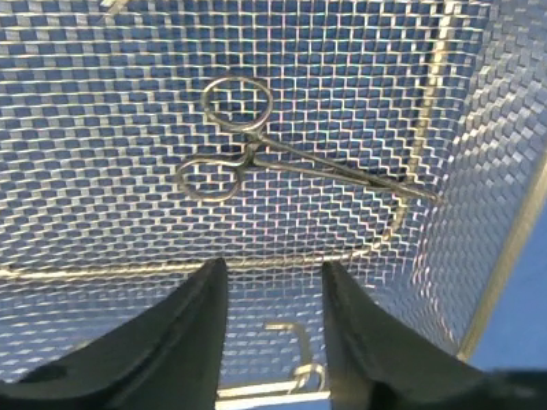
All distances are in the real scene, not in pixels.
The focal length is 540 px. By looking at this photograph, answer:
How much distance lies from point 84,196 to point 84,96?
51 millimetres

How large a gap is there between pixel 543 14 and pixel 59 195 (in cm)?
20.0

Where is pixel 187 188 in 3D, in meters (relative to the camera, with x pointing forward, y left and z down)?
(0.240, 0.038, -0.007)

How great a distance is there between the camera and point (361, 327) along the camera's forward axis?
0.307ft

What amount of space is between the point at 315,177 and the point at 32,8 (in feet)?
0.422

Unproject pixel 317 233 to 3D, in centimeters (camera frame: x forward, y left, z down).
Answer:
(26.8, -2.2, 1.4)

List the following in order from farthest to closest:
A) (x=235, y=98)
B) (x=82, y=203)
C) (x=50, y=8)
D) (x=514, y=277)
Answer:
(x=514, y=277) → (x=82, y=203) → (x=235, y=98) → (x=50, y=8)

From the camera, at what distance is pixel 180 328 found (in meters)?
0.094

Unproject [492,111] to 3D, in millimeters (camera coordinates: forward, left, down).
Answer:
(197, -82, -35)

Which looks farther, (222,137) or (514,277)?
(514,277)

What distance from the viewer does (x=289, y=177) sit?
0.797 ft

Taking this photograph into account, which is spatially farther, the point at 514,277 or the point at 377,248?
the point at 514,277

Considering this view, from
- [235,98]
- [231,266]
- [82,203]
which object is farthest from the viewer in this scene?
[231,266]

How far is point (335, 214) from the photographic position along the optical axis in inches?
10.24

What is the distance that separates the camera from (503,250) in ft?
0.643

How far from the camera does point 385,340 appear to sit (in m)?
0.087

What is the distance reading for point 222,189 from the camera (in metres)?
0.244

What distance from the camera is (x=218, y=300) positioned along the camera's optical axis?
0.119 meters

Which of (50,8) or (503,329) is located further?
(503,329)

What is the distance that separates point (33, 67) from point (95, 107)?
25 mm

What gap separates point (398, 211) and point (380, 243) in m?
0.023

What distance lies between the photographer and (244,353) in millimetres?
248

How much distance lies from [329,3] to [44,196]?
0.476ft
